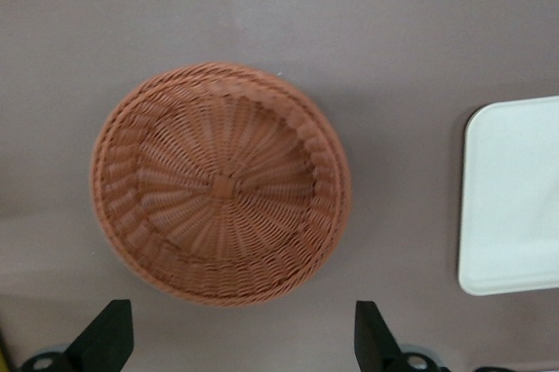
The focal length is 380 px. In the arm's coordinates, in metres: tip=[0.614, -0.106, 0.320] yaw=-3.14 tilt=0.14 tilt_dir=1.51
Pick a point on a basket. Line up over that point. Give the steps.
Basket: at (221, 183)
Going straight down, the gripper lands at: (265, 153)
Error right in the picture ~ -0.053 m
Error up in the picture ~ -0.038 m
Picture right, in the arm's axes = (cos(yaw), sin(yaw)) = (cos(-3.14), sin(-3.14)) = (-1.000, -0.002)
Picture up, in the arm's axes = (-sin(yaw), cos(yaw)) = (0.002, -1.000)
Move = error right * picture right + error up * picture up = -0.053 * (-1.000, -0.002) + (-0.038) * (0.002, -1.000) = (0.053, 0.038) m
New position = tip + move = (0.614, -0.106) + (0.053, 0.038) = (0.667, -0.068) m
Length of the move = sqrt(0.053**2 + 0.038**2) = 0.065 m
Lined up to begin with (within 0.02 m)? 0.065 >= 0.02, so no
